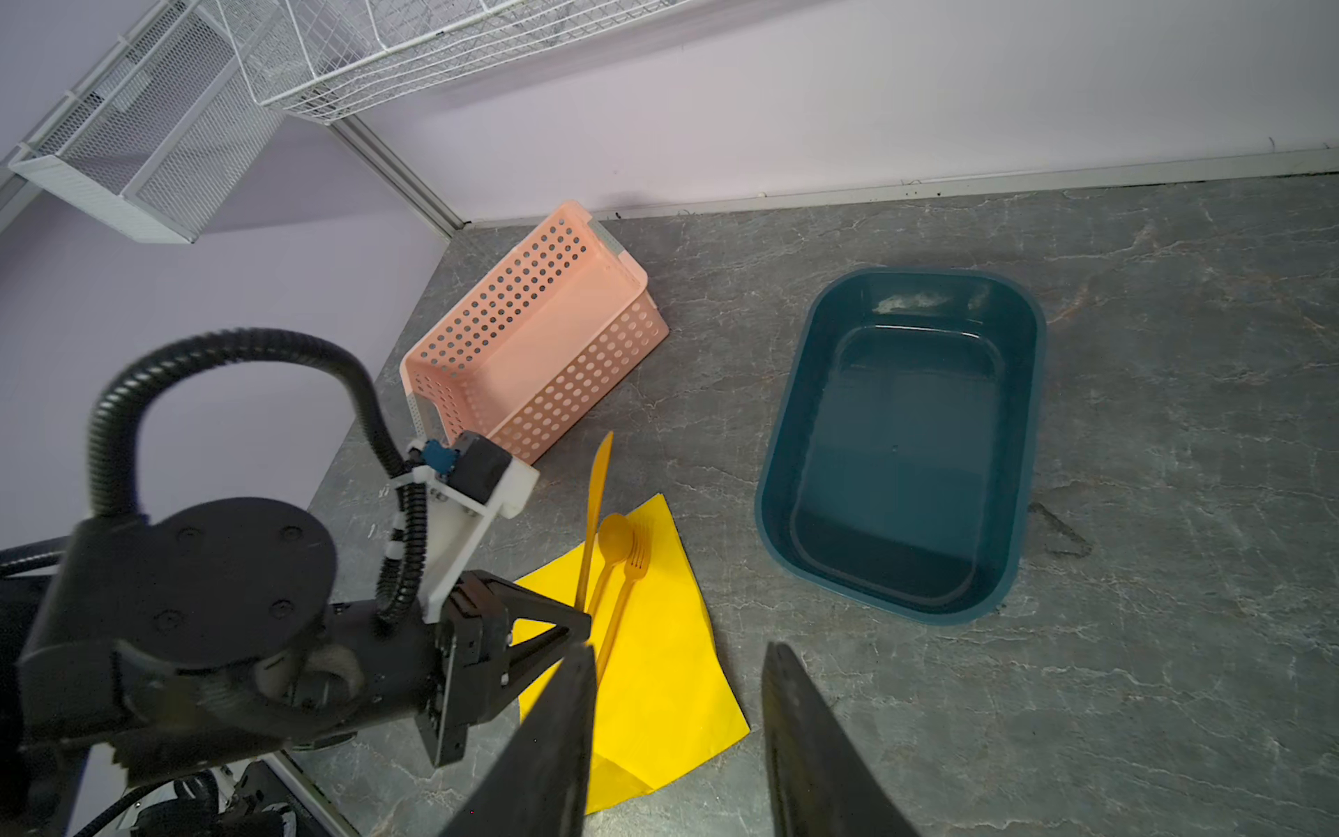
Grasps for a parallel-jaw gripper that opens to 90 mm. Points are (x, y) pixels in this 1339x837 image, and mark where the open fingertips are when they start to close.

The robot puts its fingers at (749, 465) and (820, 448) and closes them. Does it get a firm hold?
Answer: Yes

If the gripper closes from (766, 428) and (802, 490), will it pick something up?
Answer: No

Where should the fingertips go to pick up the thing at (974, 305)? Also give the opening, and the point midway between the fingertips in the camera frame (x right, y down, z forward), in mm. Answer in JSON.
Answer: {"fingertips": [[937, 439], [1047, 460]], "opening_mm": 66, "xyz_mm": [220, 31, 331]}

